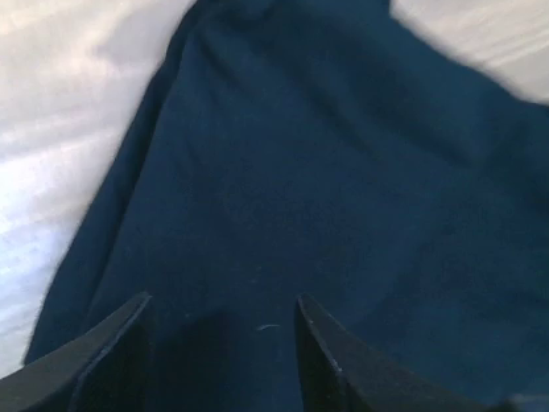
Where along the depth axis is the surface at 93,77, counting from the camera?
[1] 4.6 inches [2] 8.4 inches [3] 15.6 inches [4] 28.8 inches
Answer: 2
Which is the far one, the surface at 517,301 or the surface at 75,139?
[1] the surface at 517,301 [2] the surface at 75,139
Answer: 1
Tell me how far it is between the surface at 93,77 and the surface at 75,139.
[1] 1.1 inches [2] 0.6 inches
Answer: 1
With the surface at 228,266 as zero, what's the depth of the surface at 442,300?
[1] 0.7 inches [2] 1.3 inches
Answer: 2
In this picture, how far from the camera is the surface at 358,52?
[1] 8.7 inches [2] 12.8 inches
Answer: 1
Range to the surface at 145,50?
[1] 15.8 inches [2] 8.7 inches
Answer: 2
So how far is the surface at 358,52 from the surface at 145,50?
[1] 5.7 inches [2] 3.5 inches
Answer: 2
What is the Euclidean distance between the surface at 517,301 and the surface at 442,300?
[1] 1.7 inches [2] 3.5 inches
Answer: 1
